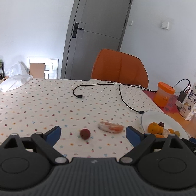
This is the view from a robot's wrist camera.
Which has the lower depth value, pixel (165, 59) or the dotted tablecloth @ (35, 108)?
dotted tablecloth @ (35, 108)

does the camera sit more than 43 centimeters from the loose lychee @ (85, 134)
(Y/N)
N

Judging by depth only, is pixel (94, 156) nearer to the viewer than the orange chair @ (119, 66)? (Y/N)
Y

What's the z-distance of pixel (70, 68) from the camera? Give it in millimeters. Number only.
1688

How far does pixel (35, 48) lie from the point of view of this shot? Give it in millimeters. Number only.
1347

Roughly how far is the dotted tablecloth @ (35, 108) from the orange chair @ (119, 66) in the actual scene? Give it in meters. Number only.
0.687

